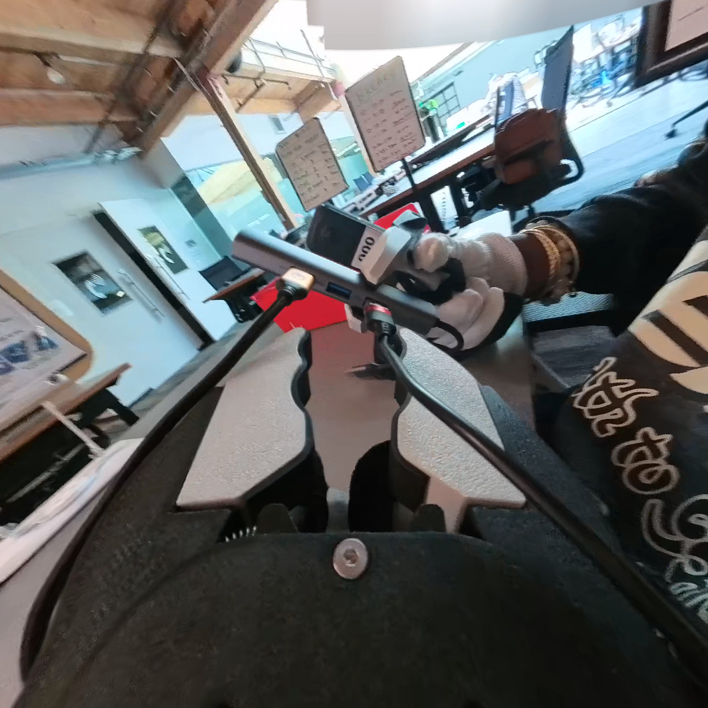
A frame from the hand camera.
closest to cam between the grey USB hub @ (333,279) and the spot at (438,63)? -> the grey USB hub @ (333,279)
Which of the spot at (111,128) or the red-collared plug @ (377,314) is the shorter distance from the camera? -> the red-collared plug @ (377,314)
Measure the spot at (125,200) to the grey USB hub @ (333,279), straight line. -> roughly 5.94 m
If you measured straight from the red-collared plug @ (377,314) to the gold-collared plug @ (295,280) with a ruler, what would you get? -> roughly 0.04 m
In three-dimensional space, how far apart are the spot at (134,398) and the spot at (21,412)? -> roughly 4.57 m
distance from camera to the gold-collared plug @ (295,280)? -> roughly 0.13 m
